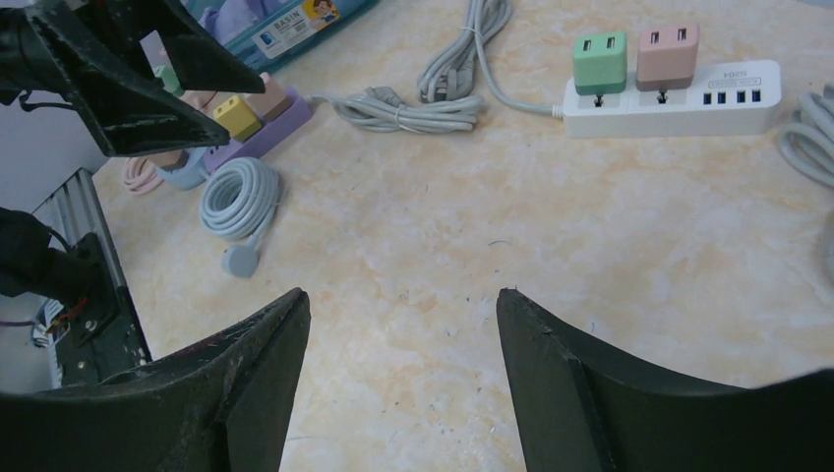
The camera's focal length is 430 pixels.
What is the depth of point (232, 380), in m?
0.084
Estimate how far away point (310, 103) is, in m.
0.595
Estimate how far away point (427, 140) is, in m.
0.477
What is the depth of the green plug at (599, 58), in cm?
36.3
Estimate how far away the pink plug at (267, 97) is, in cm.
55.3
